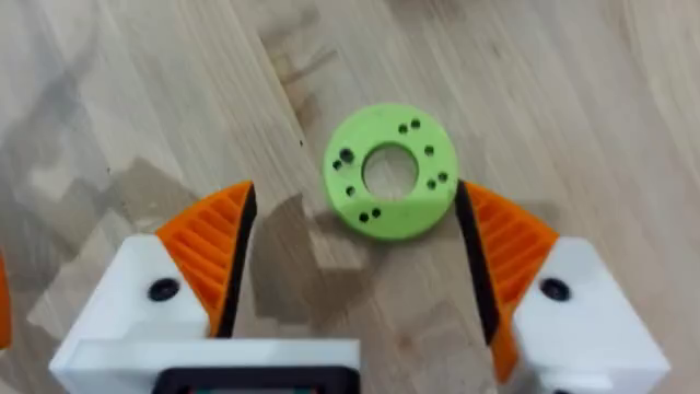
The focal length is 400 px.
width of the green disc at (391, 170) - 8.7 centimetres
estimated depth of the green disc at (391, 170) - 27.4 centimetres
